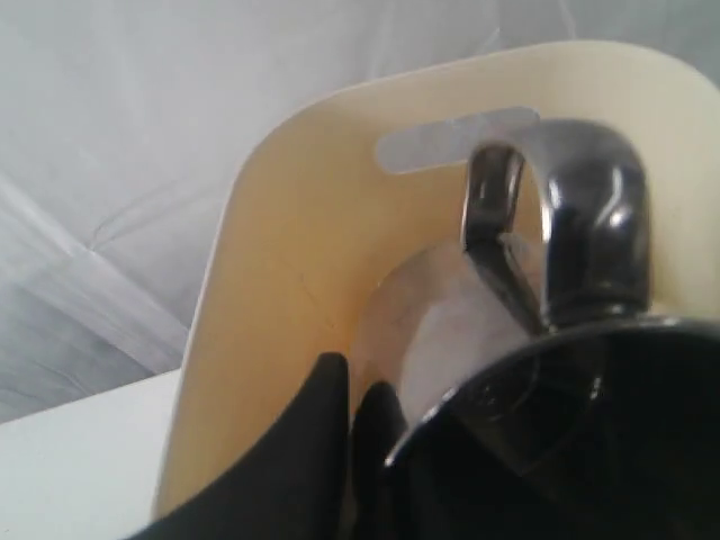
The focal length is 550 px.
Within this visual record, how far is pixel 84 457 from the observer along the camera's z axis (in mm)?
334

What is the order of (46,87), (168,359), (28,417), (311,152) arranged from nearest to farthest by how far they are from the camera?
1. (311,152)
2. (46,87)
3. (28,417)
4. (168,359)

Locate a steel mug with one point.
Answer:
[563,225]

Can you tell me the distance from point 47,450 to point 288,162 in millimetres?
253

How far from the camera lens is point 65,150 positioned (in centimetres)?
30.5

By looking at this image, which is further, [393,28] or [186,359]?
[393,28]

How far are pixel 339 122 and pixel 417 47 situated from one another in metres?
0.085

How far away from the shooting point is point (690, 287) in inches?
7.92

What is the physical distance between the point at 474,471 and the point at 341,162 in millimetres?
189

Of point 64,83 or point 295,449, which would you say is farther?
point 64,83

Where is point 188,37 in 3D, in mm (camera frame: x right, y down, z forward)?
(-82, -100, 269)

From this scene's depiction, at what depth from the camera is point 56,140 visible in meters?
0.299

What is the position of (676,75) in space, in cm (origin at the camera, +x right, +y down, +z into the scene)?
(10.8, -5.7, 18.9)

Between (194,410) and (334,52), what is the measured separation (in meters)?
0.195

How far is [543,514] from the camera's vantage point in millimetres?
66

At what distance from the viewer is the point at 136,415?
0.342 meters

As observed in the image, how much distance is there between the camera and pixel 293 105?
307 millimetres

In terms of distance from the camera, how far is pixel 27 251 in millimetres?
356
